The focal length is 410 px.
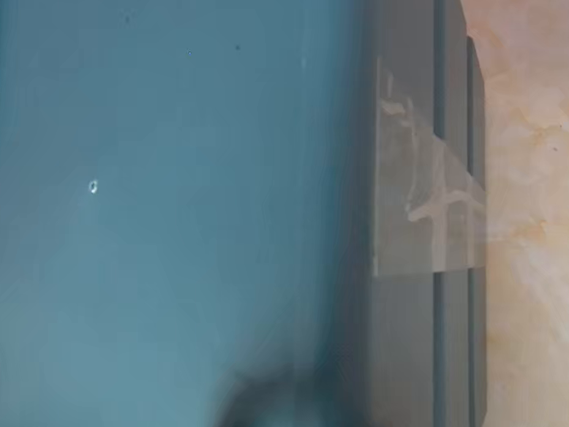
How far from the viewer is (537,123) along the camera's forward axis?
0.269 m

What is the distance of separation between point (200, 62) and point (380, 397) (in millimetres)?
91

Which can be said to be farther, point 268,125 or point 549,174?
point 549,174

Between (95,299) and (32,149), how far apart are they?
68mm

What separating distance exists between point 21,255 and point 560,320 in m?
0.287

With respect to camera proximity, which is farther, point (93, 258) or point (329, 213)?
point (93, 258)

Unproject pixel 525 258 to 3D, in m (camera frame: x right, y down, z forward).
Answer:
(0.156, 0.028, 0.261)

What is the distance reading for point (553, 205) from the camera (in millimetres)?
257

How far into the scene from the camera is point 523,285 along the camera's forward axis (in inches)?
10.20

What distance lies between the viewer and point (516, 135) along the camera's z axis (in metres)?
0.275

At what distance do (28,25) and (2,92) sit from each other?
0.029 metres

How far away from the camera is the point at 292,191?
9.3 cm

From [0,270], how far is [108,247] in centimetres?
6.8

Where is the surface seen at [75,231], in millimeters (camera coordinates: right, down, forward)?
(-70, 6, 140)

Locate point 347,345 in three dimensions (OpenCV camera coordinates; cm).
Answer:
(1.2, 2.4, 7.8)

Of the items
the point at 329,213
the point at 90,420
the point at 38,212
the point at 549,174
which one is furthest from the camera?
the point at 549,174

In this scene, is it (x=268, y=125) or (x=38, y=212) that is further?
(x=38, y=212)

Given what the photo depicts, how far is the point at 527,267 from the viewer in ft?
0.852

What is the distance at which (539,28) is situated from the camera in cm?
27.8

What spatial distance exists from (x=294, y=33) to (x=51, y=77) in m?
0.108

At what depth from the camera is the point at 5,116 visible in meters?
0.174

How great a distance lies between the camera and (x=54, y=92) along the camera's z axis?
156mm

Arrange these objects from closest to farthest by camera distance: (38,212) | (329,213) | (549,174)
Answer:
(329,213)
(38,212)
(549,174)
